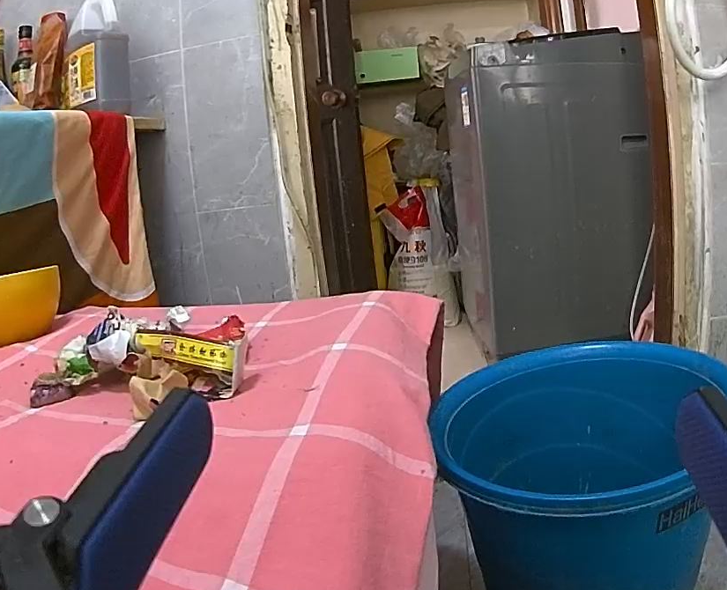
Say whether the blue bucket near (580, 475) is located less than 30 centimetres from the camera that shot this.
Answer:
no
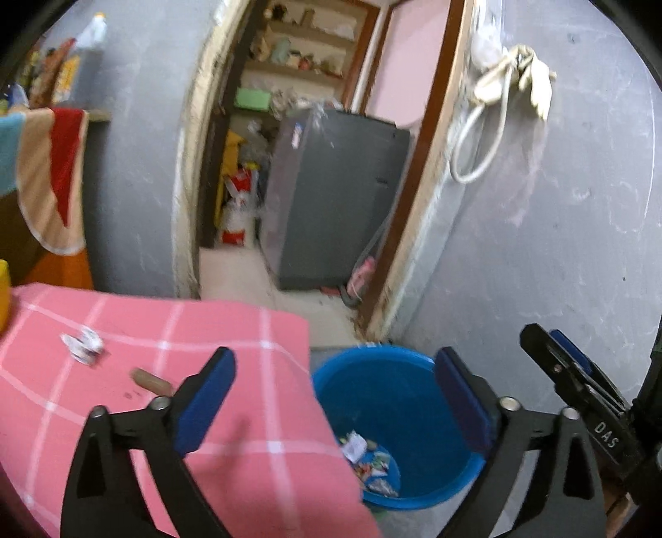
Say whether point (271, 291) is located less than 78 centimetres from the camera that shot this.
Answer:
no
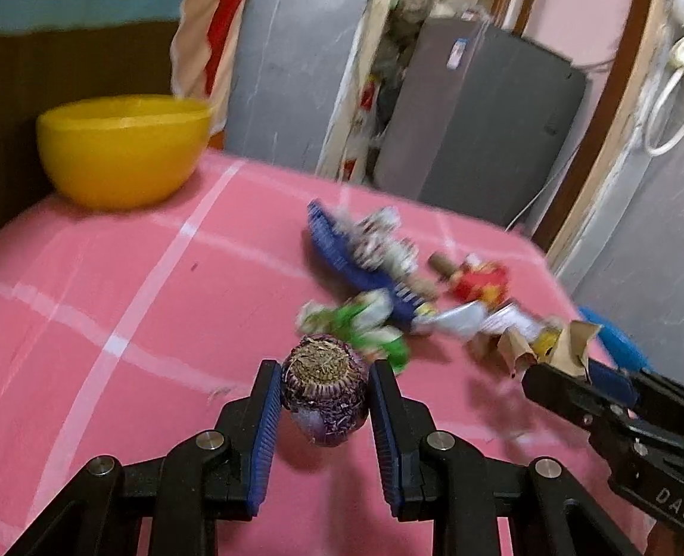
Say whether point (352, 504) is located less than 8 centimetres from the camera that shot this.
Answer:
no
